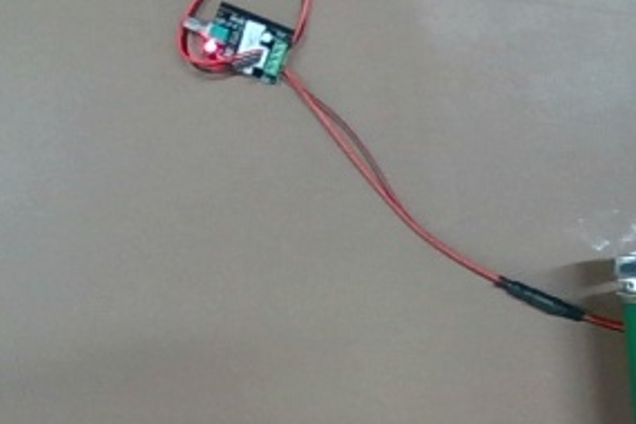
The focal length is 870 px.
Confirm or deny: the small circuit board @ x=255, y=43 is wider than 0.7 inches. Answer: Yes.
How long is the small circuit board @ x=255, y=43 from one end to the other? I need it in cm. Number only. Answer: 5.3
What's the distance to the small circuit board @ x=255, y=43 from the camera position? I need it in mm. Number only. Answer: 528
